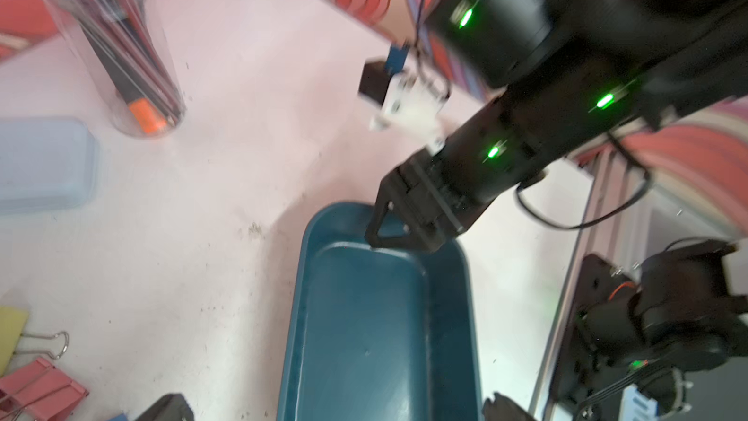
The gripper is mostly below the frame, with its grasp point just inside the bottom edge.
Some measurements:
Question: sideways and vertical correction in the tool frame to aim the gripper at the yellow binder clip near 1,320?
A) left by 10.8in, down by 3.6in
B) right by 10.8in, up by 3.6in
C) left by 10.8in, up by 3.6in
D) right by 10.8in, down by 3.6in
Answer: A) left by 10.8in, down by 3.6in

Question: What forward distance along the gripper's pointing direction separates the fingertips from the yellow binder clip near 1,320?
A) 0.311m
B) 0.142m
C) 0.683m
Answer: B) 0.142m

